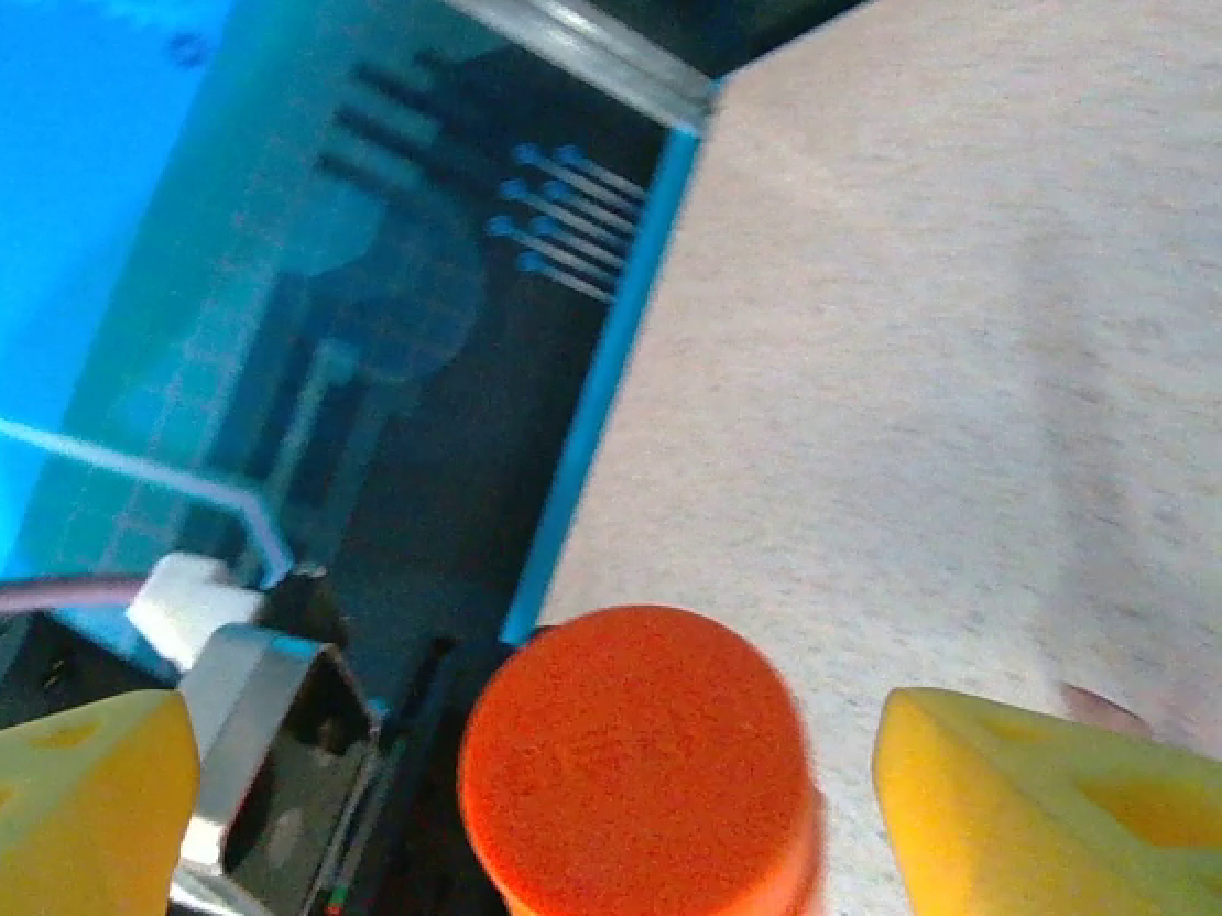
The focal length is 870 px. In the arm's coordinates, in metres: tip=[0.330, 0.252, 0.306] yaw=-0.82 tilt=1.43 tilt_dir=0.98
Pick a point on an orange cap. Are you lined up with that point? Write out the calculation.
Orange cap: at (637, 795)
Where the gripper would land if it went straight down: (790, 810)
Offset right in the image ≈ -0.014 m
Offset up in the image ≈ 0.004 m
Image right, in the arm's axes = (cos(yaw), sin(yaw)) = (cos(-0.82), sin(-0.82)) = (0.682, -0.731)
Image up, in the arm's axes = (-sin(yaw), cos(yaw)) = (0.731, 0.682)
Move = offset right * image right + offset up * image up = -0.014 * (0.682, -0.731) + 0.004 * (0.731, 0.682) = (-0.007, 0.013) m
Target = tip + move = (0.330, 0.252) + (-0.007, 0.013) = (0.323, 0.265) m
Length of the move = sqrt((-0.007)^2 + 0.013^2) = 0.015 m
Lined up (within 0.02 m)? 0.015 < 0.02, so yes
